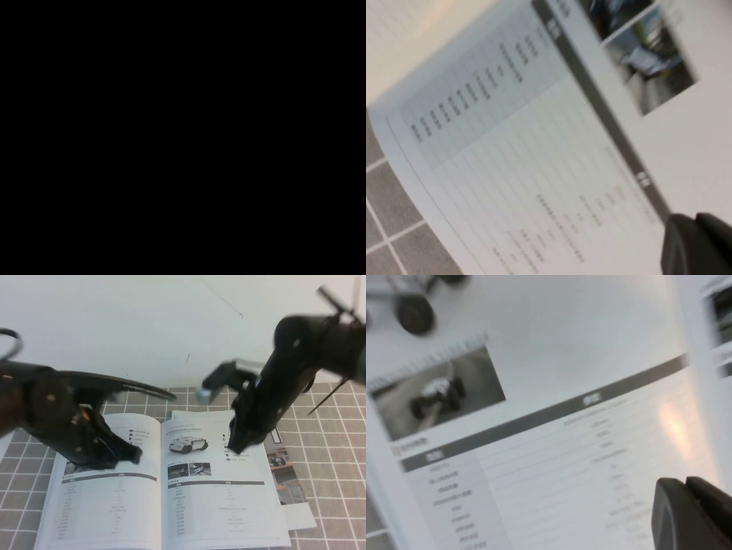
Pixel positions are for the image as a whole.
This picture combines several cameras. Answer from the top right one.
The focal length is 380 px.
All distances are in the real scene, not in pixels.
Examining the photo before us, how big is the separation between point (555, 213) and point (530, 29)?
3.94 inches

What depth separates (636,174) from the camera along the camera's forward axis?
0.657 feet

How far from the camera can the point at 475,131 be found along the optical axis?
0.207 m

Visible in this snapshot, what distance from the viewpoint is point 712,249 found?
0.094m

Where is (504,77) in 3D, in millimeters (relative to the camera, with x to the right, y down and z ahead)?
(-23, -32, 201)

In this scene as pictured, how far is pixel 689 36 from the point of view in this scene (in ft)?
0.608

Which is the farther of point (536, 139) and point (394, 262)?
point (394, 262)

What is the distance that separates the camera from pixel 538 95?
0.199 metres

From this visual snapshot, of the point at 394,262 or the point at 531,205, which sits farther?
the point at 394,262

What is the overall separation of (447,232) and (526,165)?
0.062 meters

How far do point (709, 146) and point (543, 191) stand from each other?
0.089m

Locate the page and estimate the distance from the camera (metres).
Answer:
(548, 139), 0.202 metres

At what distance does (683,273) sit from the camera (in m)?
0.088

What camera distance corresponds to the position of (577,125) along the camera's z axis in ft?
0.653

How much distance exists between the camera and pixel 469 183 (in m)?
0.211

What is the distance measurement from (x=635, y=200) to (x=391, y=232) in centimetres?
16.1

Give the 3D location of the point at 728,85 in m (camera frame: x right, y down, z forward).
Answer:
(0.087, -0.025, 0.187)
